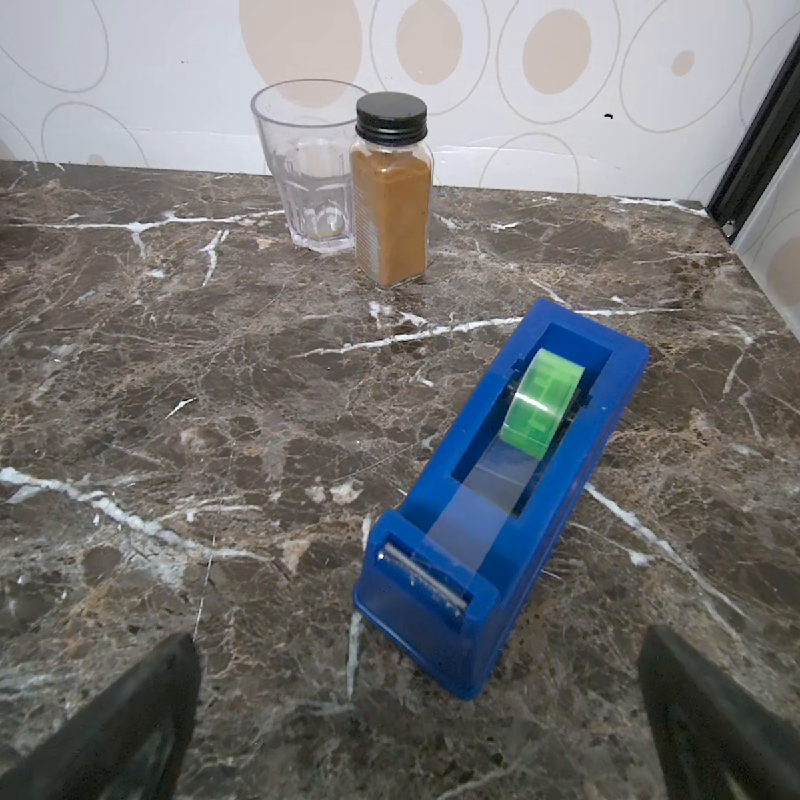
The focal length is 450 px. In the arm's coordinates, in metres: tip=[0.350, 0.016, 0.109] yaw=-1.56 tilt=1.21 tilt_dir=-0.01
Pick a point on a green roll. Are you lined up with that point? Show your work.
Green roll: pixel (543, 403)
Spot straight below the gripper: (407, 734)
Error right in the picture ~ 0.048 m
Error up in the picture ~ 0.088 m
Picture right, in the arm's axes = (cos(yaw), sin(yaw)) = (cos(-1.56), sin(-1.56)) = (0.011, -1.000)
Picture up, in the arm's axes = (-sin(yaw), cos(yaw)) = (1.000, 0.011)
Move = error right * picture right + error up * picture up = 0.048 * (0.011, -1.000) + 0.088 * (1.000, 0.011) = (0.089, -0.047) m
Goal = tip + move = (0.350, 0.016) + (0.089, -0.047) = (0.439, -0.031) m
Length of the move = sqrt(0.089**2 + (-0.047)**2) = 0.101 m
Lined up (within 0.02 m)? 0.101 >= 0.02, so no
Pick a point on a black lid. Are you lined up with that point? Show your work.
Black lid: pixel (393, 119)
Spot straight below the gripper: (407, 734)
Error right in the picture ~ -0.017 m
Error up in the picture ~ 0.250 m
Picture right, in the arm's axes = (cos(yaw), sin(yaw)) = (cos(-1.56), sin(-1.56)) = (0.011, -1.000)
Picture up, in the arm's axes = (-sin(yaw), cos(yaw)) = (1.000, 0.011)
Move = error right * picture right + error up * picture up = -0.017 * (0.011, -1.000) + 0.250 * (1.000, 0.011) = (0.250, 0.020) m
Goal = tip + move = (0.350, 0.016) + (0.250, 0.020) = (0.600, 0.036) m
Length of the move = sqrt(0.250**2 + 0.020**2) = 0.251 m
Lined up (within 0.02 m)? 0.251 >= 0.02, so no
